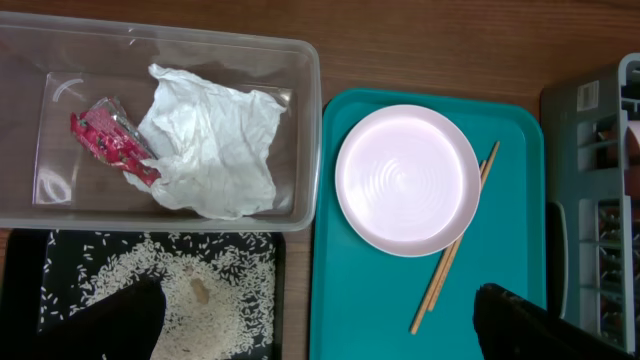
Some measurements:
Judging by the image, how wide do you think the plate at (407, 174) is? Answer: 7.4 inches
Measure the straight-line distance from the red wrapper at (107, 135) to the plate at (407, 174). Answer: 13.7 inches
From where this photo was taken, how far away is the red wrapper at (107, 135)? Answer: 13.5 inches
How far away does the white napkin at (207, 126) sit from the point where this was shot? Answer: 14.7 inches
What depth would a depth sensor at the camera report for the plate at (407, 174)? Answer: 16.5 inches
